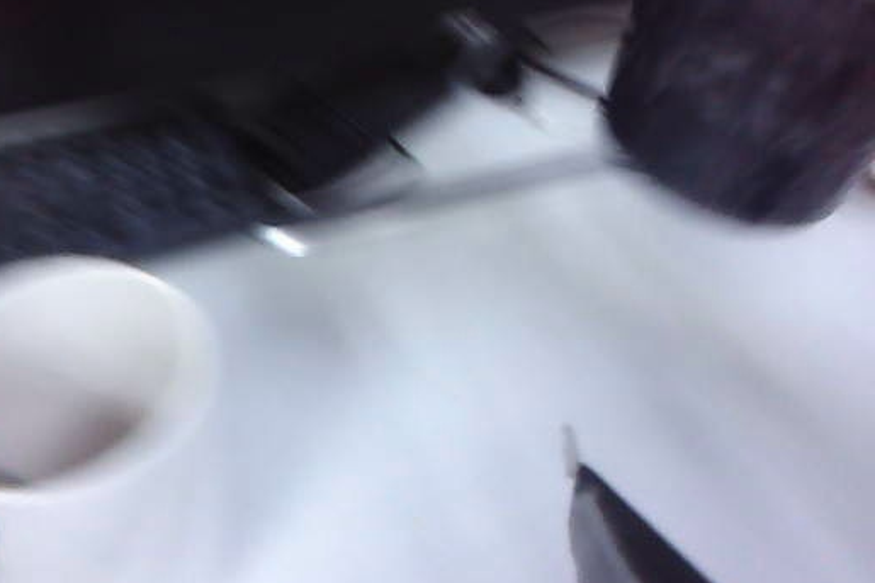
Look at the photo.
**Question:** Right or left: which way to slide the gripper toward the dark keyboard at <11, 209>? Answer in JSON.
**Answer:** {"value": "left"}

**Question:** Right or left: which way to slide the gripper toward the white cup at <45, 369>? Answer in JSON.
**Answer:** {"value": "left"}

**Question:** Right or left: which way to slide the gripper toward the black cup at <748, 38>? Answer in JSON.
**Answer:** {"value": "right"}

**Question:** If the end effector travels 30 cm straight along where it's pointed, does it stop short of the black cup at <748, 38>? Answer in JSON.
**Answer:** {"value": false}

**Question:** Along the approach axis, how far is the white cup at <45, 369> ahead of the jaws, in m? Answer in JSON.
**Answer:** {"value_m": 0.137}

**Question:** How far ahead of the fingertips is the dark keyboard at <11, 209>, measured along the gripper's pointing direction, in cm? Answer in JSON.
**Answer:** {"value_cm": 29.8}

